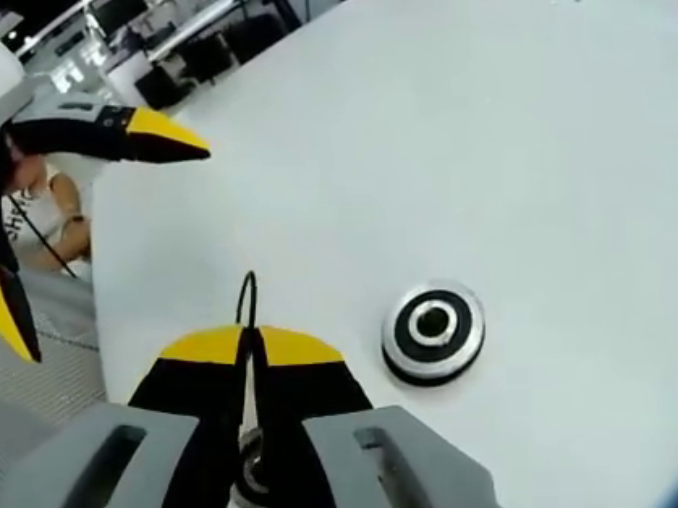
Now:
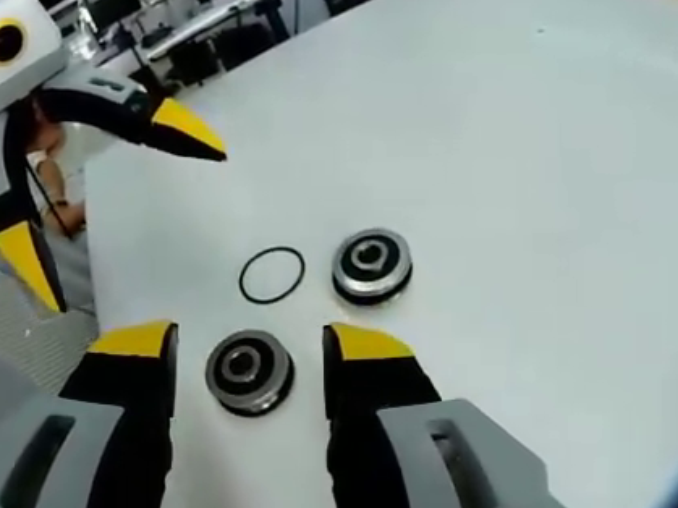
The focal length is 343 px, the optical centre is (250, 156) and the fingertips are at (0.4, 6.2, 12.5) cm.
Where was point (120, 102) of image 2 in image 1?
[93, 121]
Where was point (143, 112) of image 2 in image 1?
[116, 126]
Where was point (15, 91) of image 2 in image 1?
out of view
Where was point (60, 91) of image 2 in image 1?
[32, 122]
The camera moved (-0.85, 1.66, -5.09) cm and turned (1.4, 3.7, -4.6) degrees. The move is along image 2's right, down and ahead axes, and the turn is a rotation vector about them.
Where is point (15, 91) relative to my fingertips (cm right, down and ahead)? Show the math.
Match in image 1: out of view, so can't triangulate
Depth ≈ 17.4 cm
Right of the camera ≈ -14.5 cm
Down from the camera ≈ -4.0 cm
From the fingertips = (right, down, depth) − fingertips = (-14.5, -4.0, 17.4) − (0.4, 6.2, 12.5) = (-14.9, -10.2, 4.9) cm
Between the fingers? no
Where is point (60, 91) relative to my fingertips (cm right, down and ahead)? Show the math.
Match in image 1: (32, 122)
Lens distortion: too large to triangulate
Depth ≈ 19.3 cm
Right of the camera ≈ -12.1 cm
Down from the camera ≈ -4.2 cm
From the fingertips = (right, down, depth) − fingertips = (-12.1, -4.2, 19.3) − (0.4, 6.2, 12.5) = (-12.5, -10.4, 6.8) cm
Between the fingers? no
